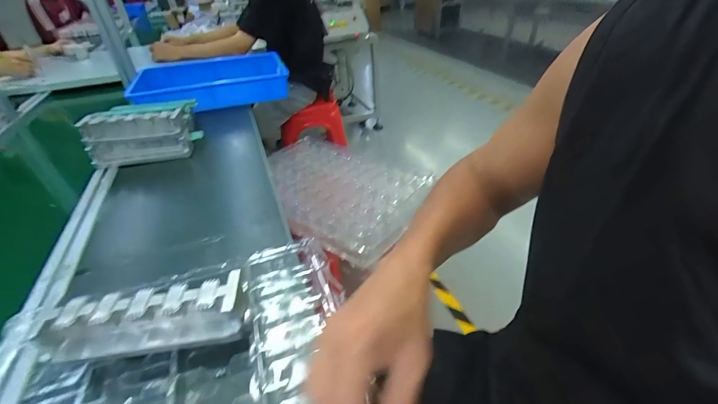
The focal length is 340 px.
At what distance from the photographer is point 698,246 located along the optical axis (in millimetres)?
167

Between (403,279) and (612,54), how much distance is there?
20.9 cm

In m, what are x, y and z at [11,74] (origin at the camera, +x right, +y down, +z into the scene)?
(-1.339, -0.492, 1.312)

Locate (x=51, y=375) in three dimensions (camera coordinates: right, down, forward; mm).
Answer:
(-325, 183, 360)

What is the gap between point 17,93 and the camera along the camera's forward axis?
1.225 meters

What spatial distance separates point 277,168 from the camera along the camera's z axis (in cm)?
100.1

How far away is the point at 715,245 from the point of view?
161 millimetres

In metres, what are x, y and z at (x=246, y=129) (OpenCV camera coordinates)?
(-0.340, -0.218, 1.025)

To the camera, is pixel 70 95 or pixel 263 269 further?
pixel 70 95

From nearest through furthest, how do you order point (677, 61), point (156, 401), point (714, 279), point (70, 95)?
point (714, 279)
point (677, 61)
point (156, 401)
point (70, 95)

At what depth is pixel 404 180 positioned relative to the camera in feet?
3.164

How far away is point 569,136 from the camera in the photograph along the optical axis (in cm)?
23.7

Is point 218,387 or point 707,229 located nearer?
point 707,229

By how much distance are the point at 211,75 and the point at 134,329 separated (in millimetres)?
1089

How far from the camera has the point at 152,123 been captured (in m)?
0.721

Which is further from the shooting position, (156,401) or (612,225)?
(156,401)

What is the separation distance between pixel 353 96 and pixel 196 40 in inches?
46.35

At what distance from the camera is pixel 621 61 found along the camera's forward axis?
0.207m

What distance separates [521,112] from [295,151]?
0.845m

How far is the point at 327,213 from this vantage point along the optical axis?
2.791 ft

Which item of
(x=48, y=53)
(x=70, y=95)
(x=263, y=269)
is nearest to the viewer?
(x=263, y=269)

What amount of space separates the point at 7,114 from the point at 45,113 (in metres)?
0.421

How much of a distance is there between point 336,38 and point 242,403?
208.0 centimetres
